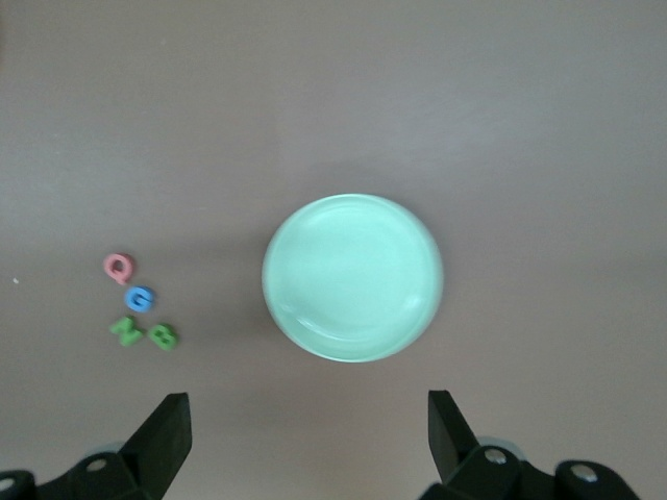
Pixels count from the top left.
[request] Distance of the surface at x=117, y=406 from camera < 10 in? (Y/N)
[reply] N.
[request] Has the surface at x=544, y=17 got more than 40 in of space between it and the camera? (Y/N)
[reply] N.
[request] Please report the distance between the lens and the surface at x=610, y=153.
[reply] 17.5 in.
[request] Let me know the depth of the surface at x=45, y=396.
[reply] 21.2 in.
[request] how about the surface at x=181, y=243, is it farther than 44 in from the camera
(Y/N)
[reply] N.
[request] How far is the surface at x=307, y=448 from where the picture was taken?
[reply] 20.7 in.
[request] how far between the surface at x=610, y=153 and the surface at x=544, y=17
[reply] 6.5 in.
